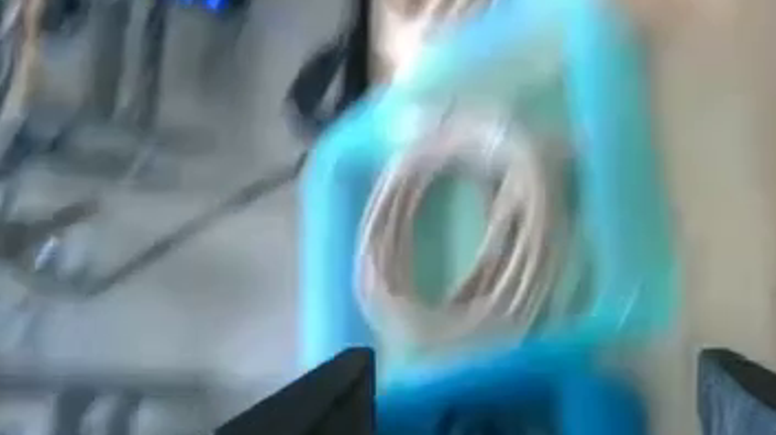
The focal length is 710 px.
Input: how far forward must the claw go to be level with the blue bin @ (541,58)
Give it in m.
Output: 0.344m.
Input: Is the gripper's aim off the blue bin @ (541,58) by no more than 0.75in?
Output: No.
